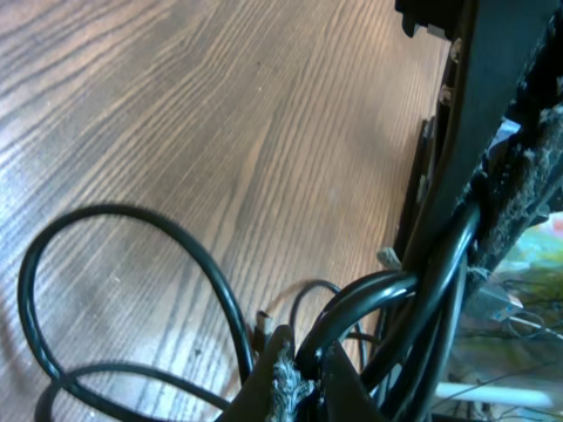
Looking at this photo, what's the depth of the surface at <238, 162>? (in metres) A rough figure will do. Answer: 0.30 metres
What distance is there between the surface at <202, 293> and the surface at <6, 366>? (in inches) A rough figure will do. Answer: 4 inches
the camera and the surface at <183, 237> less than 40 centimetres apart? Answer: yes
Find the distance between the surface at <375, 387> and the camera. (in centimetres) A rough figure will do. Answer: 8 centimetres
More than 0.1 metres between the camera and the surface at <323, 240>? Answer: yes
